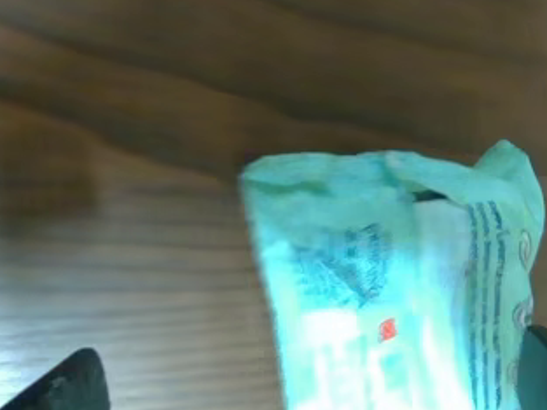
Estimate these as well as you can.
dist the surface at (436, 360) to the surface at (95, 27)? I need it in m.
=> 0.11 m
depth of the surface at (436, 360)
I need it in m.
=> 0.14 m
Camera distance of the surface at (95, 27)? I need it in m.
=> 0.12 m
